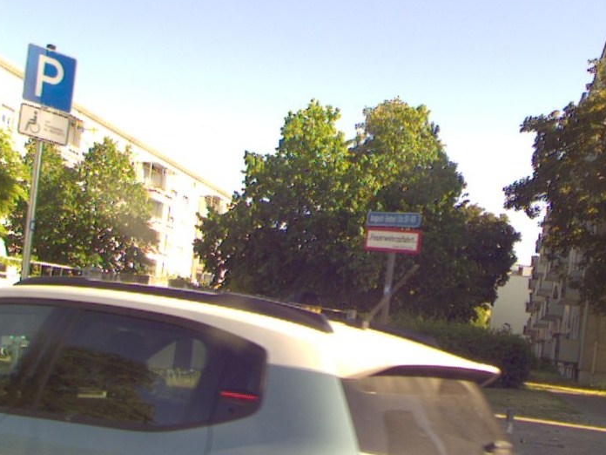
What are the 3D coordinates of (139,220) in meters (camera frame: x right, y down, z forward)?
(-8.16, -0.29, 43.81)

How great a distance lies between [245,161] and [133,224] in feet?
33.7

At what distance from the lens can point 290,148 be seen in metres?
35.7

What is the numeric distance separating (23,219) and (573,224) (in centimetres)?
2818

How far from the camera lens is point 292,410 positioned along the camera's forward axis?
247 cm

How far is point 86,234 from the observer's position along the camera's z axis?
140 ft

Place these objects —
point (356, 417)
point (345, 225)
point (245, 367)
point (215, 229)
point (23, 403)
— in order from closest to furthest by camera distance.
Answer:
point (356, 417) → point (245, 367) → point (23, 403) → point (345, 225) → point (215, 229)

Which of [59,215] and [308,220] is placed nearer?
[308,220]

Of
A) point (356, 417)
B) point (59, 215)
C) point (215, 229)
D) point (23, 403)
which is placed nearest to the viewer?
point (356, 417)

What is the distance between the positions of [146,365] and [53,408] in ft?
1.25

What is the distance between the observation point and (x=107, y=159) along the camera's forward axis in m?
44.4

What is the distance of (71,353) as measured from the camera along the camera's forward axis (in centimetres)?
300

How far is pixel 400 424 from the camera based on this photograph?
260 cm

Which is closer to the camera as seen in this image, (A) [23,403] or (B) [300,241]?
(A) [23,403]

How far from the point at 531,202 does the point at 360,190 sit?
8.16 meters

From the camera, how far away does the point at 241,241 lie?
112ft

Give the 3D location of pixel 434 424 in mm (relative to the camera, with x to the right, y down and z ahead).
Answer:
(415, 603, 2667)

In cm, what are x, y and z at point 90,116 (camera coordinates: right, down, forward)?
(-1720, -849, 7180)

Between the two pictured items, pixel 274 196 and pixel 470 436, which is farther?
pixel 274 196

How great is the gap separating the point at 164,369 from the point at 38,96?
14.1 ft

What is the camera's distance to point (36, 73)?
655 cm

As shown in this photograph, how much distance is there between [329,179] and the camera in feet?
115

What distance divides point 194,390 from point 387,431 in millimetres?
655
